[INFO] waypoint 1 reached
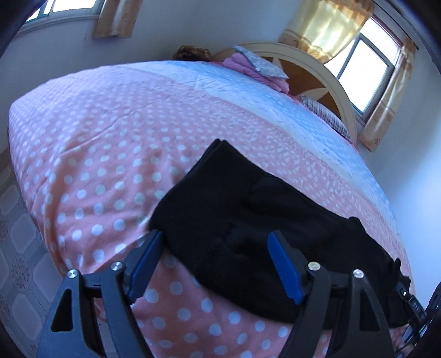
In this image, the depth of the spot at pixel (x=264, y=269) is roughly 0.115 m.
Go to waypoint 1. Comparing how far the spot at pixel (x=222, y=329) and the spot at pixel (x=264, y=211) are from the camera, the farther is the spot at pixel (x=264, y=211).
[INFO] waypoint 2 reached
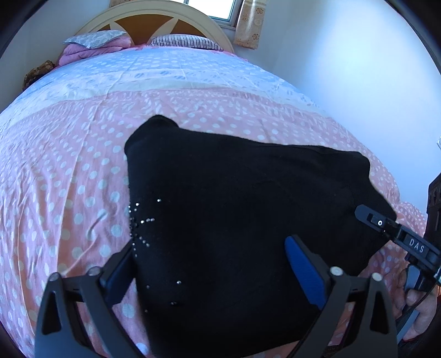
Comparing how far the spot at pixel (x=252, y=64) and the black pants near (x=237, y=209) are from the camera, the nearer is the black pants near (x=237, y=209).
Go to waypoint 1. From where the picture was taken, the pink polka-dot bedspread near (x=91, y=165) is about 0.129 m away.
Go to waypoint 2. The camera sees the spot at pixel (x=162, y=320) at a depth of 0.069 m.
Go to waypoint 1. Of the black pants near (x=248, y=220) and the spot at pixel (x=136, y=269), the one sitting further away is the black pants near (x=248, y=220).
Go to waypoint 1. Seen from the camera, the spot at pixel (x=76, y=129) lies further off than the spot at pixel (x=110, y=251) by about 0.051 m.
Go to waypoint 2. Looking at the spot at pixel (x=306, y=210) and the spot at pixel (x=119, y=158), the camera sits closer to the spot at pixel (x=306, y=210).
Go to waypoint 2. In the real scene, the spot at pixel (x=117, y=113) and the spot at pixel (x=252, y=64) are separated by 1.005 m, point to point.
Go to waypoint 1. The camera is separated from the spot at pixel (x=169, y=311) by 0.083 m.
